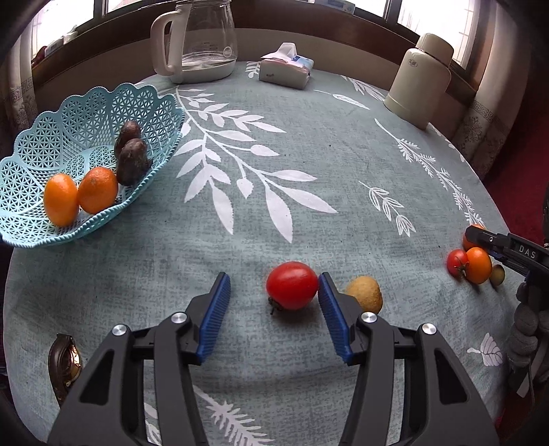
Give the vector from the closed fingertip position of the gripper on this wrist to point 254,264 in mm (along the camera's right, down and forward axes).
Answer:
(-12, -9, 5)

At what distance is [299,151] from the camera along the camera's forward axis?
0.22 metres

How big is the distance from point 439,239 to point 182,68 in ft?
1.58

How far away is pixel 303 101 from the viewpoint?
29.0 cm

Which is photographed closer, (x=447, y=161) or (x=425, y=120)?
(x=447, y=161)

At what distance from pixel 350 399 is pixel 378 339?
74 millimetres

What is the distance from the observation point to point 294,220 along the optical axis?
0.16 m

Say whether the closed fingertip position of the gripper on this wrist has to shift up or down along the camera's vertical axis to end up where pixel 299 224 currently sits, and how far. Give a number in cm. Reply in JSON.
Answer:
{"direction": "up", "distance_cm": 3.5}

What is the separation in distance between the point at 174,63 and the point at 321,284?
0.42 metres

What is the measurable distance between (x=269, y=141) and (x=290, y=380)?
218mm

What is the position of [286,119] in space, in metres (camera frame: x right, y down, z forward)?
(0.018, -0.138, 0.253)

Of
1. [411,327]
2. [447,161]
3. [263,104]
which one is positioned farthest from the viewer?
[447,161]

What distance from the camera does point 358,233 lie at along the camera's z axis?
0.542 feet

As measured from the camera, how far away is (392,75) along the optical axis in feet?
1.67

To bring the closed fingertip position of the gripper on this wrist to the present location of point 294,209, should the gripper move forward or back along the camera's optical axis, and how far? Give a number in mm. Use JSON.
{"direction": "forward", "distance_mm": 39}

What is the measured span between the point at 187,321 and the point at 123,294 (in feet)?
0.24

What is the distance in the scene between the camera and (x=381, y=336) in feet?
0.20

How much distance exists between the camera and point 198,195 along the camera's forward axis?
164 millimetres

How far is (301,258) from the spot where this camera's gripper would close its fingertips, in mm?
27

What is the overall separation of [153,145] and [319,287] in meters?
0.19

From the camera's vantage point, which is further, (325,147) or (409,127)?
(409,127)

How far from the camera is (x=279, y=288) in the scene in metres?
0.11

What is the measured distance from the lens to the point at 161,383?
0.04m

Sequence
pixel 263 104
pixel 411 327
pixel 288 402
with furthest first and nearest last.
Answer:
pixel 263 104, pixel 411 327, pixel 288 402

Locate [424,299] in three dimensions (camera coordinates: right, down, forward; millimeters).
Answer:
(123, 60, 131)

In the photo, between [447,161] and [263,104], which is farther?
[447,161]

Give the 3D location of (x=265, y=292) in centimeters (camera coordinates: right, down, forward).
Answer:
(-0.4, 4.2, 12.5)
